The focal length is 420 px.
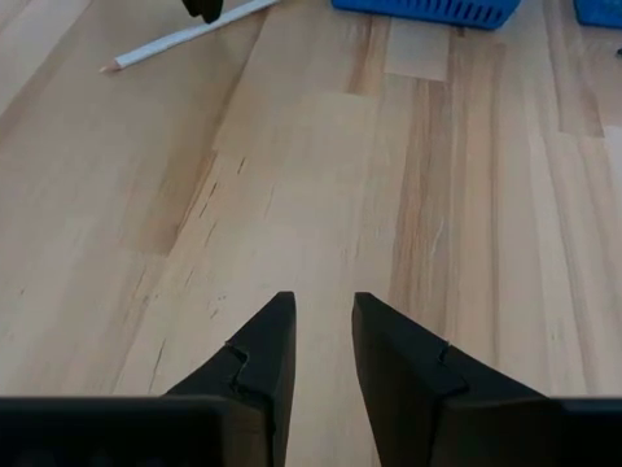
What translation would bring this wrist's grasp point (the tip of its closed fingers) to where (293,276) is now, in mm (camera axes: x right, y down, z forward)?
(-13, 2, 97)

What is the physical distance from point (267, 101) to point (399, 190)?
102 millimetres

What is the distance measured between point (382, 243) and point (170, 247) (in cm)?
10.9

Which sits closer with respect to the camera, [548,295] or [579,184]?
[548,295]

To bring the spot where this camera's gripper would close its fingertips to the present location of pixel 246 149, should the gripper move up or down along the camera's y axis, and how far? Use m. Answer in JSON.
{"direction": "up", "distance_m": 0.068}

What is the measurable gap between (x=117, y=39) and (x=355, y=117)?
0.18m

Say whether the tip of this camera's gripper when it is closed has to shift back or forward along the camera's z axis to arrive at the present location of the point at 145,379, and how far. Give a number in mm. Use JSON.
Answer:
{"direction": "forward", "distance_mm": 69}

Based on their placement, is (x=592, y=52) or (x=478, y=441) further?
(x=592, y=52)

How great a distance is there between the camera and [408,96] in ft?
0.91

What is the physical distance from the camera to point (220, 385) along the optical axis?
60mm

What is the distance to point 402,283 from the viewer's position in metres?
0.21

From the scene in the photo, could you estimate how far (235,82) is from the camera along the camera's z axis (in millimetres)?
276

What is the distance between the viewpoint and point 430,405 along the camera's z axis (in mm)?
66

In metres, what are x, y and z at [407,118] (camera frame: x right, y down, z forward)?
(0.060, -0.071, 0.266)

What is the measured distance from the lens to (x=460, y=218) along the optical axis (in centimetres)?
22.9

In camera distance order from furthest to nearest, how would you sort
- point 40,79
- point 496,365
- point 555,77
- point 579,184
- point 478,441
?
point 555,77, point 40,79, point 579,184, point 496,365, point 478,441

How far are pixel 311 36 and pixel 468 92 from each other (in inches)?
4.58

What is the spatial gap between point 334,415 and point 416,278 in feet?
0.25

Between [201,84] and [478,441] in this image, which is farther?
[201,84]

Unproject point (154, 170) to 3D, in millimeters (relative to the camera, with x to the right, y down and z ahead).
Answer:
(-89, -36, 236)

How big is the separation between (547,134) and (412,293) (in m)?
0.14

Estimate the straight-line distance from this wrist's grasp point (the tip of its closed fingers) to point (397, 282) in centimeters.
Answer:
10.6

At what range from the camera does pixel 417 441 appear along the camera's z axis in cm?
7.1

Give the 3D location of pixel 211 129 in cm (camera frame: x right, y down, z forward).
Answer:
(-6.1, -6.4, 25.4)

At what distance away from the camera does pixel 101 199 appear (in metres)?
0.22

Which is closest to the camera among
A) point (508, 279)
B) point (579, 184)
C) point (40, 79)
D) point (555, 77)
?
point (508, 279)

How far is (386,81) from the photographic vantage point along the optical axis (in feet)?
0.93
